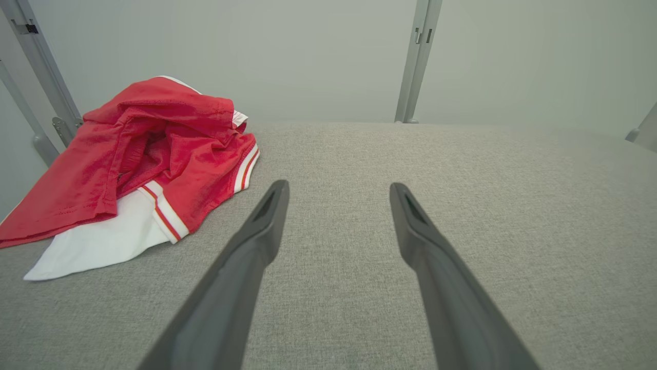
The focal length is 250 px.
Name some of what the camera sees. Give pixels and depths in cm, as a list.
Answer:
- garment (143,159): 28.4 cm

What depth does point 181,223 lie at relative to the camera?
0.706ft

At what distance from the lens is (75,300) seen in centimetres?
17.6

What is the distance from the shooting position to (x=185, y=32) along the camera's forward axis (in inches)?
23.55

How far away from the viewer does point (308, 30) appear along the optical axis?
61.7cm

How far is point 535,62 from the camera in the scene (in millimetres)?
707

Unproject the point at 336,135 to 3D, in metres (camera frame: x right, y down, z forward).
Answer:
(0.014, -0.064, 0.394)

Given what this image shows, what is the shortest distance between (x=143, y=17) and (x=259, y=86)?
0.304m

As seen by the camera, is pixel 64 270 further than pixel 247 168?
No

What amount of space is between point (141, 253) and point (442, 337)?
0.779 feet

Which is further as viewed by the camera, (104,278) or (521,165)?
(521,165)

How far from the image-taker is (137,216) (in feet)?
0.776

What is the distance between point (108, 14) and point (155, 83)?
0.515m

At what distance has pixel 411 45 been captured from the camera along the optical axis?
2.145 ft

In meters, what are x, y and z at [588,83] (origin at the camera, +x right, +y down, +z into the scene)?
(0.826, -0.295, 0.754)

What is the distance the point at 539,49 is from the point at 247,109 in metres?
0.845

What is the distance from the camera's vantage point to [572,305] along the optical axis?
18.9 cm

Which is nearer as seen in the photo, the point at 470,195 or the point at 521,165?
the point at 470,195
